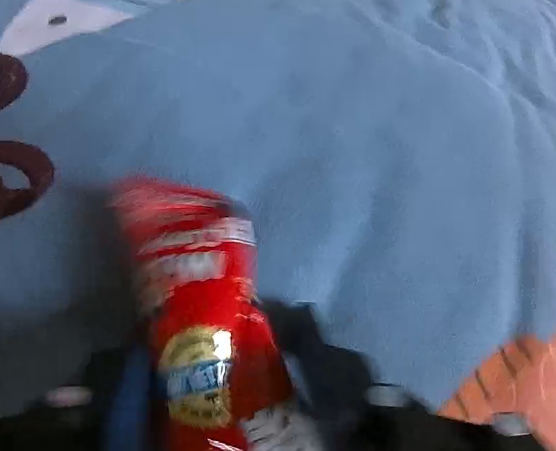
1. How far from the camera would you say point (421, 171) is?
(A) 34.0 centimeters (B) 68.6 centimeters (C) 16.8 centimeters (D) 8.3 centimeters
C
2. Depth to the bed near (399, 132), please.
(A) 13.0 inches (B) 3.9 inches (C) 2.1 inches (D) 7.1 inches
D
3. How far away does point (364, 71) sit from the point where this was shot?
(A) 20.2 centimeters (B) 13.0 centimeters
A
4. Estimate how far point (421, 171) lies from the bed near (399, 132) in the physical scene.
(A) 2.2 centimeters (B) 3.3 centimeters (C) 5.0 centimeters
A
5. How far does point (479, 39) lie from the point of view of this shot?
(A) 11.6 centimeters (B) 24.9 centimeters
B
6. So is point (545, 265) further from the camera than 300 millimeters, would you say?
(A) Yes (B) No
B
